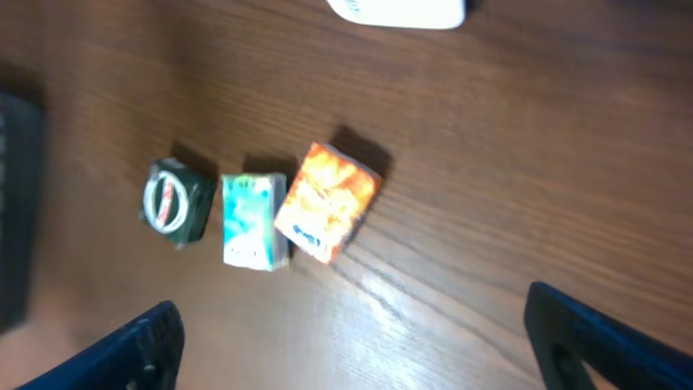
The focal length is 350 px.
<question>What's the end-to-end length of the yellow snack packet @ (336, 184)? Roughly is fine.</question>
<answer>about 8 cm</answer>
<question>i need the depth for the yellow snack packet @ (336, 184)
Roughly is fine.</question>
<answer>about 24 cm</answer>
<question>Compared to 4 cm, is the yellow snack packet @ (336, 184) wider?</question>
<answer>yes</answer>
